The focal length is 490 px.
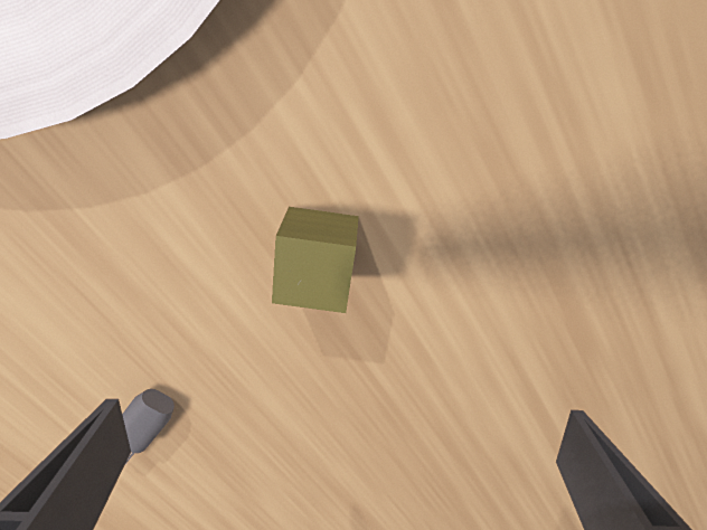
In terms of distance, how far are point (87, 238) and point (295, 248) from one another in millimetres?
87

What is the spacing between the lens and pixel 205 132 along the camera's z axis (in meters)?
0.163

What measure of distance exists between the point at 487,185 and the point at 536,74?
0.037m

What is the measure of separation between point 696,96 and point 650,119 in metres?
0.014

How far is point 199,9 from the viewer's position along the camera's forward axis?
0.129 m

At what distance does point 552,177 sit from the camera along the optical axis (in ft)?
0.541

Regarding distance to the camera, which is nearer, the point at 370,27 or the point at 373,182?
the point at 370,27

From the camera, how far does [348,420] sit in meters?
0.222

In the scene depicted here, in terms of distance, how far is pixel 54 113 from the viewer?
144mm

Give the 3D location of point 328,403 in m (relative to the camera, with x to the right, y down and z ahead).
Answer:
(-0.011, 0.061, 0.217)

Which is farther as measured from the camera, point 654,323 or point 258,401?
point 258,401

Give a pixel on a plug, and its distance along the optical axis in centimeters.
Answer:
(147, 418), 20.9 centimeters

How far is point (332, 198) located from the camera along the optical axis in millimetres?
172

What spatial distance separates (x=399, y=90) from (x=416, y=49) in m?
0.013

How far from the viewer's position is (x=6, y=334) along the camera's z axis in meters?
0.207

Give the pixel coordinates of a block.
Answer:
(314, 259)

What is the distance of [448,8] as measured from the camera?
143 millimetres

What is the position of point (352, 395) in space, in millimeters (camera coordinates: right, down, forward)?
(0, 57, 214)
